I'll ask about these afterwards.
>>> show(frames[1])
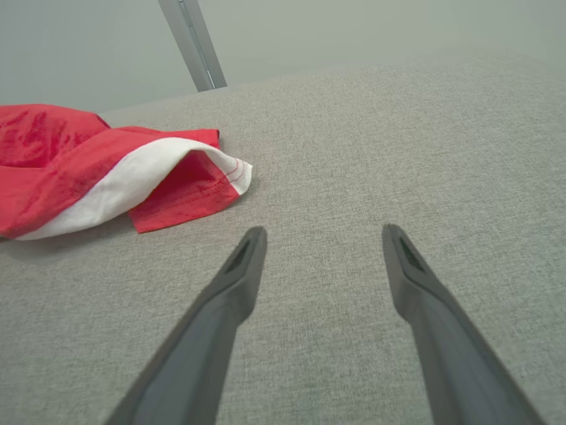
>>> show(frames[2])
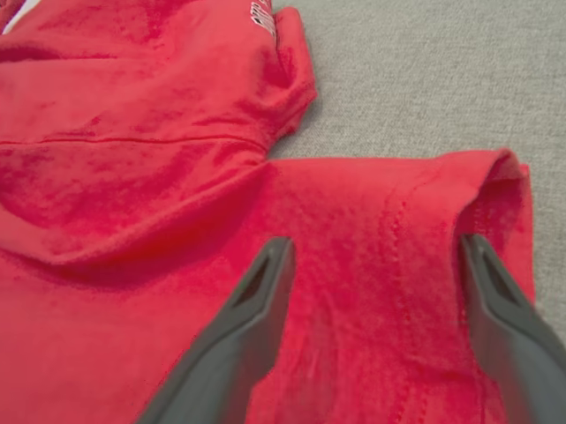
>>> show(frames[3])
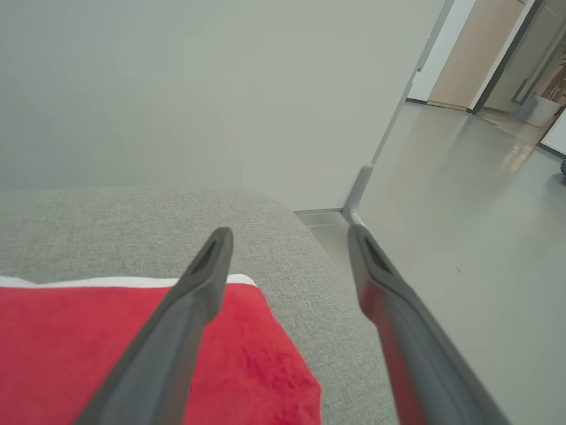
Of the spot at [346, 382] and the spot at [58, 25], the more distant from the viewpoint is the spot at [58, 25].
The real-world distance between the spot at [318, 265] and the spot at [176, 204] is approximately 6 inches.
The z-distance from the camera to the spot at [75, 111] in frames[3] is 19 inches.
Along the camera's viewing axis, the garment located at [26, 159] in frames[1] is 10 inches out.
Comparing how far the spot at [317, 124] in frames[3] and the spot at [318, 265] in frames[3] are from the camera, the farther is the spot at [317, 124] in frames[3].
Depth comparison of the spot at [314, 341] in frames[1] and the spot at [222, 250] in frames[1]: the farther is the spot at [222, 250] in frames[1].
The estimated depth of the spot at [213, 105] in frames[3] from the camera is 22 inches.
